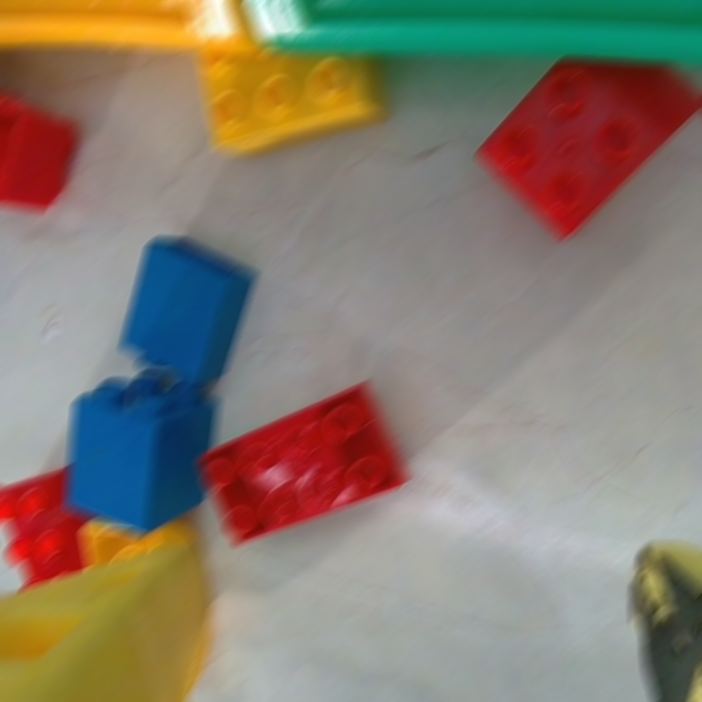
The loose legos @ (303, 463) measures 0.031 m across.
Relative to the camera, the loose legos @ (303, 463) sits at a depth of 0.174 m.
